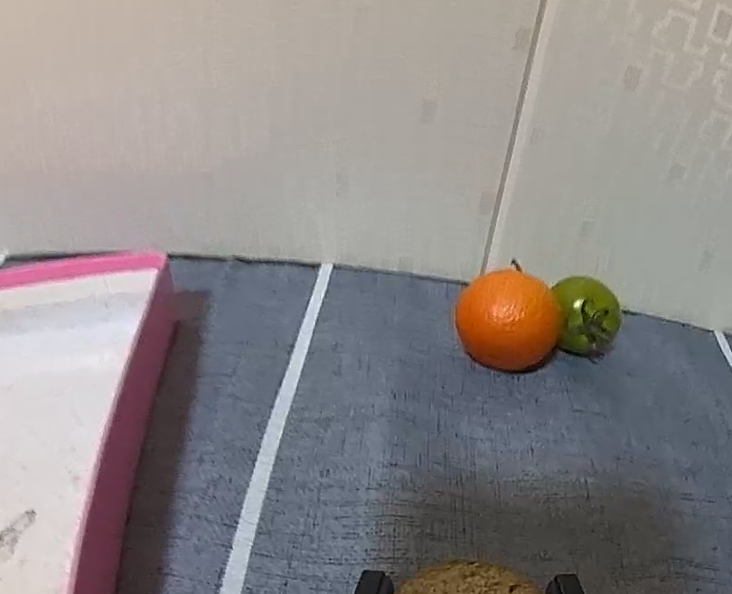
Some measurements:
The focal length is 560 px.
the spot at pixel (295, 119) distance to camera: 9 in.
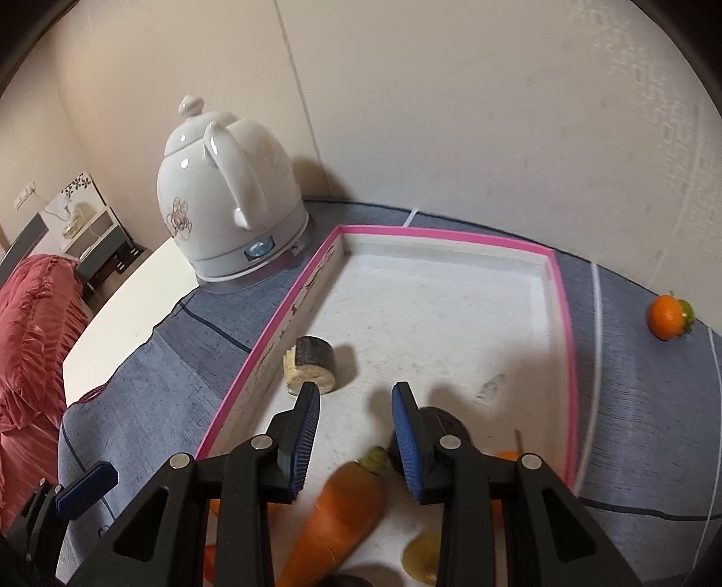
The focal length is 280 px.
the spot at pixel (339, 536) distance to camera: 4 in.
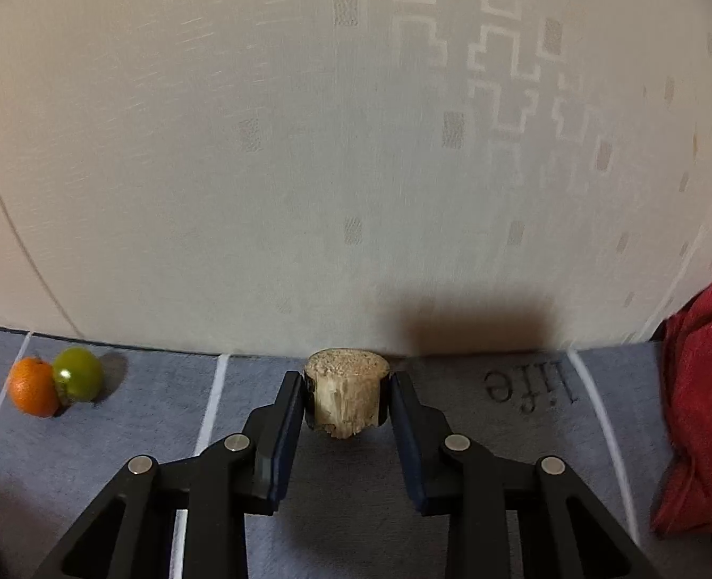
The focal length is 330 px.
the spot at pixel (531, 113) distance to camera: 4 in.
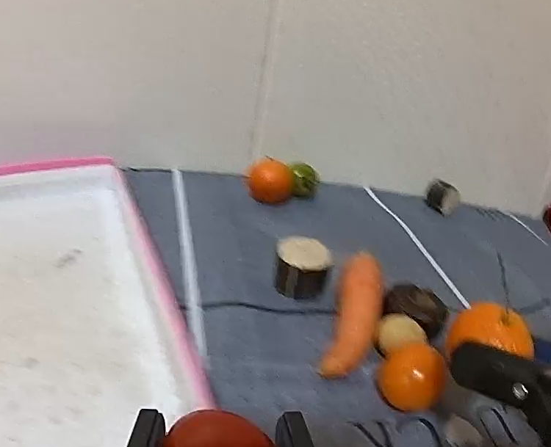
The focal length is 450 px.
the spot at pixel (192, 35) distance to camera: 15 in.
